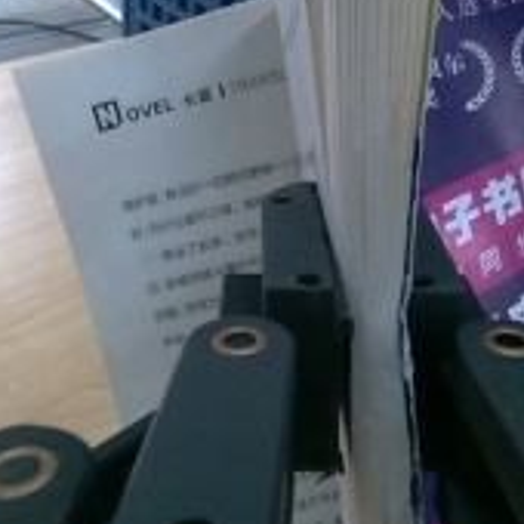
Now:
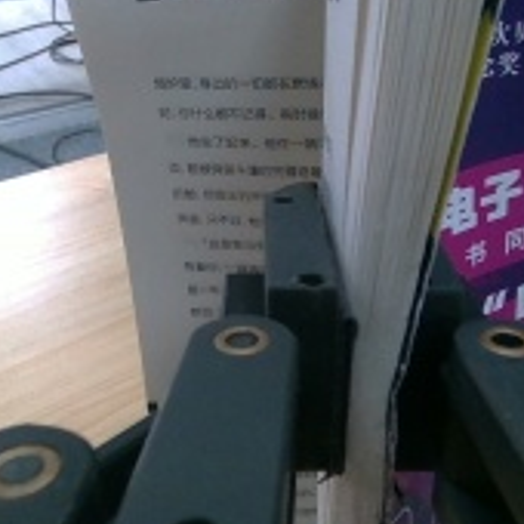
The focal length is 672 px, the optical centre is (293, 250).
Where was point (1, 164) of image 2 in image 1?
out of view
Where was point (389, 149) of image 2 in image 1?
moved
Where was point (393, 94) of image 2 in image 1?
moved
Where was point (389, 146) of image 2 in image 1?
moved
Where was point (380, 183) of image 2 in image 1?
moved
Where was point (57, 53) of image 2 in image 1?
out of view
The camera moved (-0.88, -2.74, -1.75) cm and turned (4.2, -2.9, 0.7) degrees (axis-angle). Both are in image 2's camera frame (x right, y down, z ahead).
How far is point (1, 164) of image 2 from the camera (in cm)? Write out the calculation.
Same point in image 1: out of view, so can't triangulate
Depth ~ 160.0 cm
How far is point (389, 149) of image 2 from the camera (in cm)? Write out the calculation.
Same point in image 1: it moved, so can't triangulate
Depth ~ 7.2 cm
